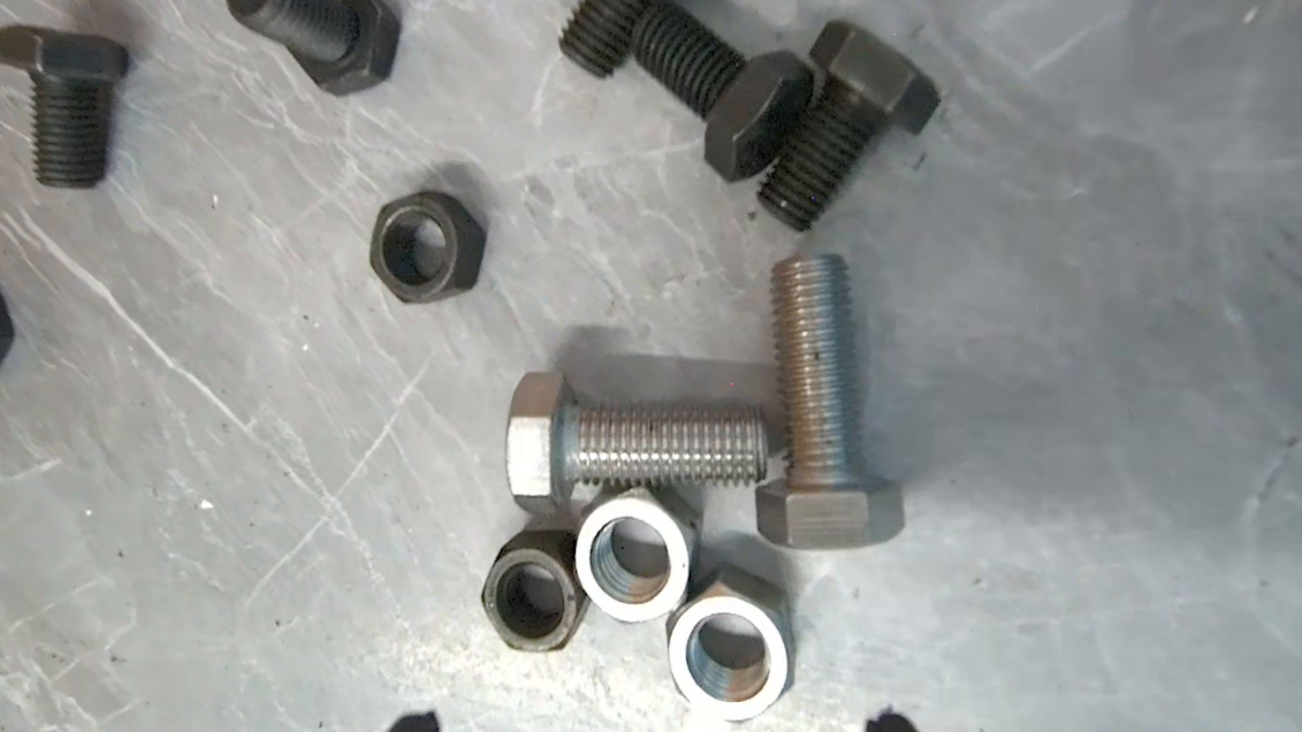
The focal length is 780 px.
Starting a slow upward pan at the bottom of the picture, which would a viewer see before the other: the screw at (x=747, y=96) or the black nut at (x=425, y=268)?

the black nut

Reading the picture like a line of English text, which of the screw at (x=747, y=96) or the black nut at (x=425, y=268) would you reach first?

the black nut

